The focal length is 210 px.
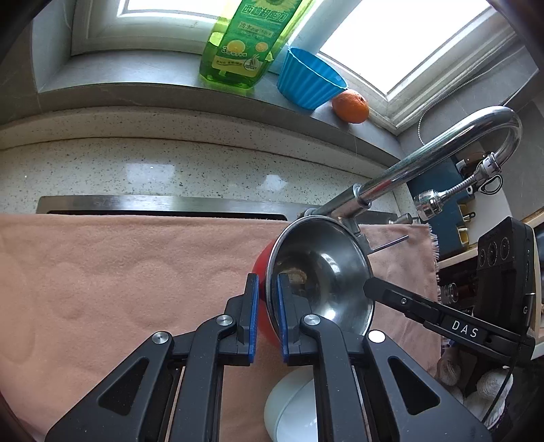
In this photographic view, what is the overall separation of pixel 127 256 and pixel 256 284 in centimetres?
13.2

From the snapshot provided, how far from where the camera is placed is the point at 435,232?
42.4 cm

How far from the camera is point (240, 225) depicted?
0.739ft

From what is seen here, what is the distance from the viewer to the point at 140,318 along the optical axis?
0.145 m

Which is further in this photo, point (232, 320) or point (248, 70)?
point (248, 70)

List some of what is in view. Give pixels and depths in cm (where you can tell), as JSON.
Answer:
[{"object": "pink towel", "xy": [119, 272], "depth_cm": 15.2}, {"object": "orange", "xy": [351, 106], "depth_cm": 30.1}, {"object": "red-sided steel bowl", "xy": [323, 272], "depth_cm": 18.3}, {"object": "blue fluted cup", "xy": [309, 80], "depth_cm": 23.5}, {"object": "green detergent bottle", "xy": [245, 44]}, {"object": "speckled bench", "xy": [170, 163], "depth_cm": 24.9}]

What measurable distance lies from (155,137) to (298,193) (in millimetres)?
239

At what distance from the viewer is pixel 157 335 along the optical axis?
67mm

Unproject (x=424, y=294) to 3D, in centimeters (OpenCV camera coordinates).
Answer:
(36.4, 15.9, 36.7)

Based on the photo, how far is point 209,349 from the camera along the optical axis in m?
0.063

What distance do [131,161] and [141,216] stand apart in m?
0.104

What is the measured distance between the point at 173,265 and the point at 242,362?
0.137 meters

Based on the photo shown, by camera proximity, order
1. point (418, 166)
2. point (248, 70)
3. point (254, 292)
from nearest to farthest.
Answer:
1. point (254, 292)
2. point (418, 166)
3. point (248, 70)

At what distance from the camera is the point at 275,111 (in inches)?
10.58

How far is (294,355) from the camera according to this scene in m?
0.066

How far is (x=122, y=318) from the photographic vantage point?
13.7 cm

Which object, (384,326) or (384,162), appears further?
(384,162)

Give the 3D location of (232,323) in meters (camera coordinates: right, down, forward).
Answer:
(-0.015, 0.040, 0.079)
